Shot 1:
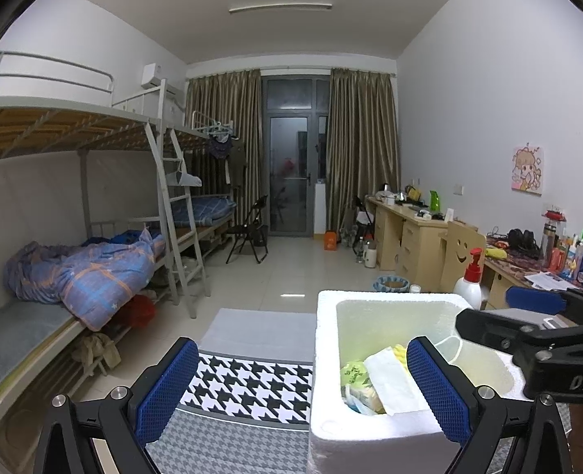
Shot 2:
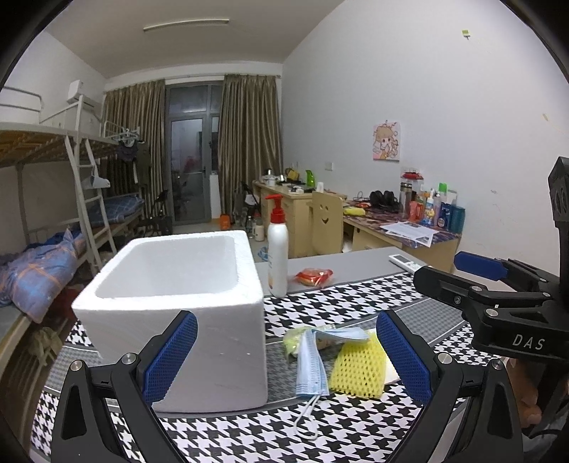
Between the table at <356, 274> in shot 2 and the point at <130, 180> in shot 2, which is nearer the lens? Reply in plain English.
The nearer to the camera, of the point at <130, 180> in shot 2 and the table at <356, 274> in shot 2, is the table at <356, 274> in shot 2.
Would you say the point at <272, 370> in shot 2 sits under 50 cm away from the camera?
Yes.
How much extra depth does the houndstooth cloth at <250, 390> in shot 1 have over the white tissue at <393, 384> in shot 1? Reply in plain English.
From the camera, the houndstooth cloth at <250, 390> in shot 1 is more distant than the white tissue at <393, 384> in shot 1 by 12 cm.
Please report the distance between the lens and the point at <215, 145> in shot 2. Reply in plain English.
The point at <215, 145> in shot 2 appears at a camera distance of 343 cm.
